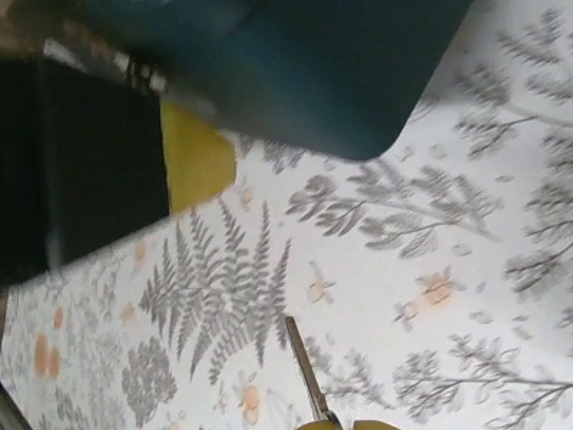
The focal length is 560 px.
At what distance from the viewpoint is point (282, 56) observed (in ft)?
0.455

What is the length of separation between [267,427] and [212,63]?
0.172 m

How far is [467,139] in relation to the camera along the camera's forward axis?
0.615 ft

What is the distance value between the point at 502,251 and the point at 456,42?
3.06 inches

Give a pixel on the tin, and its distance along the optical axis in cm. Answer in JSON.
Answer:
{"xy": [304, 23], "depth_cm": 13.6}

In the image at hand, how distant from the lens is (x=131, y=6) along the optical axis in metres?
0.139

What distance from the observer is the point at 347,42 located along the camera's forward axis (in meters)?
0.144

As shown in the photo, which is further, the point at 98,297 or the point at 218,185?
the point at 98,297

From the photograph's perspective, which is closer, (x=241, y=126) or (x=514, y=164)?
(x=514, y=164)

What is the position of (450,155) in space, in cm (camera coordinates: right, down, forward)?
(5.7, -2.1, 19.2)

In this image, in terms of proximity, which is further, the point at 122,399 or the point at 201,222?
the point at 122,399

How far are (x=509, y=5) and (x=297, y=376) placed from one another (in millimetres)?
168

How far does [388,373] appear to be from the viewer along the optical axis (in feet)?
0.663

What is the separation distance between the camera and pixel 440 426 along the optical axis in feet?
0.596

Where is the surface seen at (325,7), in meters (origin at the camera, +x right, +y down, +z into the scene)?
(0.010, -0.050, 0.137)

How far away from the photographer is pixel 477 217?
18.1 centimetres

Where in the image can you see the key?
[311,374]

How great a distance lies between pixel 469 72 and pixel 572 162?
52mm

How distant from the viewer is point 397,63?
0.156 m
